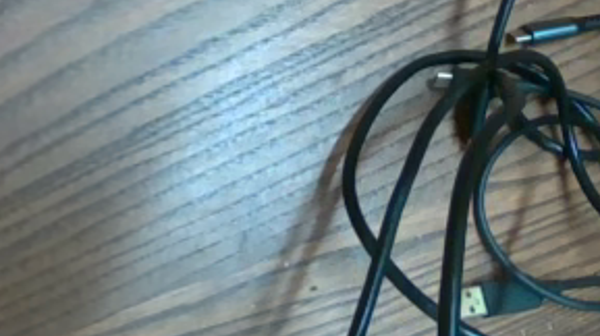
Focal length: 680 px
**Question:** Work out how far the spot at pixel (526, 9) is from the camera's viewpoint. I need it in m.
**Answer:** It's about 0.284 m away.

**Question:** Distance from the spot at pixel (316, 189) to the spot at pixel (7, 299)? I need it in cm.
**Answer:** 11.5 cm or so.

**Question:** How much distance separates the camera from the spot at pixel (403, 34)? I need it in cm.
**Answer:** The camera is 27.1 cm from the spot at pixel (403, 34).

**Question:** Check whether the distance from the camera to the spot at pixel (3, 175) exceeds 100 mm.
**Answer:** Yep

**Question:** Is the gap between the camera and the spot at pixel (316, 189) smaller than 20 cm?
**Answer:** Nope

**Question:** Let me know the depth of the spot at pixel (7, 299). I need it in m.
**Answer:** It's 0.236 m away.

